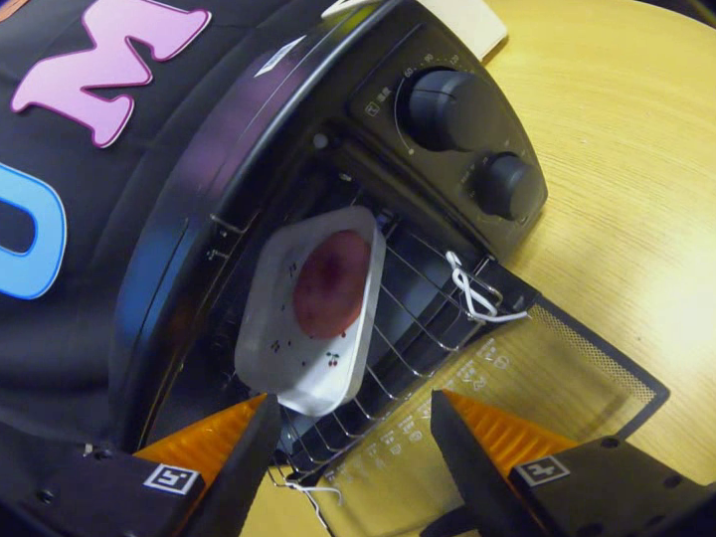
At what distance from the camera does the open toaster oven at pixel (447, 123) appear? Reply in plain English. 101mm.
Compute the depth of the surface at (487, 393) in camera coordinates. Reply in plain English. Close to 193mm.
